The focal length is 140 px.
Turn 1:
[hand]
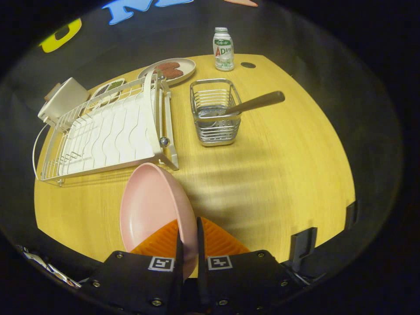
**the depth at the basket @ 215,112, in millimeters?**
~281 mm

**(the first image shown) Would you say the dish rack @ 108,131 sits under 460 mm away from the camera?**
Yes

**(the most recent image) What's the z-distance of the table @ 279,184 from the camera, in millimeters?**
~225 mm

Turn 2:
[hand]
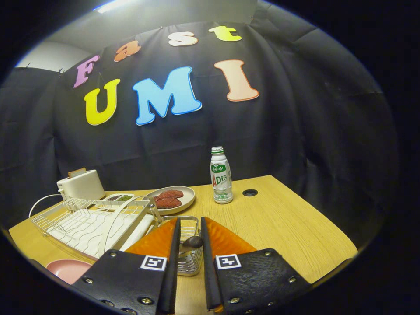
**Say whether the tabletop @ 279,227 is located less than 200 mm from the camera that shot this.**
No

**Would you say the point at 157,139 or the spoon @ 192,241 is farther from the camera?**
The point at 157,139

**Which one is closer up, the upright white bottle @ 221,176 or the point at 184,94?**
The upright white bottle @ 221,176

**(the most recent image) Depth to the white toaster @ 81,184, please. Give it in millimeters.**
~410 mm

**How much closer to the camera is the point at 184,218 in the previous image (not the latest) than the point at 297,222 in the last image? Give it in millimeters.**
155 mm

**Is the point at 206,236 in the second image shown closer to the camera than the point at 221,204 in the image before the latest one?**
Yes

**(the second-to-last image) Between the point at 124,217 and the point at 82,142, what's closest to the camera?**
The point at 124,217

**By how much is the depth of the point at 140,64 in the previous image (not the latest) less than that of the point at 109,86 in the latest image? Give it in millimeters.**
150 mm

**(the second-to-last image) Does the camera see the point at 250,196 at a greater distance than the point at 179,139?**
No

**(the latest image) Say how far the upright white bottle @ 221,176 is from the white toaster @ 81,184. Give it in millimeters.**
~573 mm

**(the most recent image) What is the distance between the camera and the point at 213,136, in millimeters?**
~638 mm

